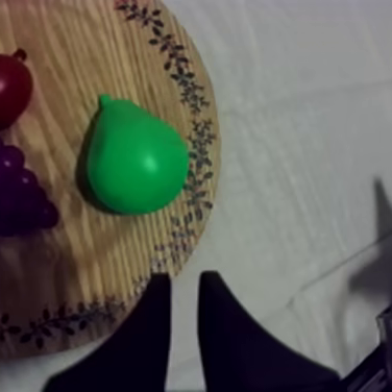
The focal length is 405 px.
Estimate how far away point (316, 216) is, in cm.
38.8
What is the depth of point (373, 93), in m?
0.448
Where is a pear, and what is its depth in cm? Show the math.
Position in the image: (135, 157)
Opposite edges: (117, 215), (150, 112)
Size in the image = √((150 − 117)² + (215 − 112)²) = 108 px
True size ≈ 7.2 cm
Depth = focal length × true size ÷ size in the image = 405 × 7.2 ÷ 108 = 27.0 cm
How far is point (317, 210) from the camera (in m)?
0.390
